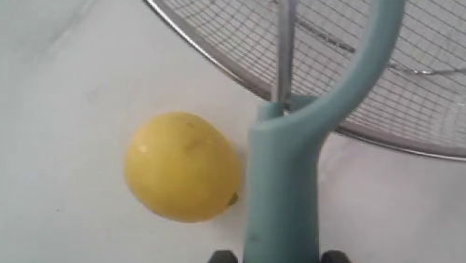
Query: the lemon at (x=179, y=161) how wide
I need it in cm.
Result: approximately 6.3 centimetres
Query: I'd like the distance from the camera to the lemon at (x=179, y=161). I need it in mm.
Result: approximately 235 millimetres
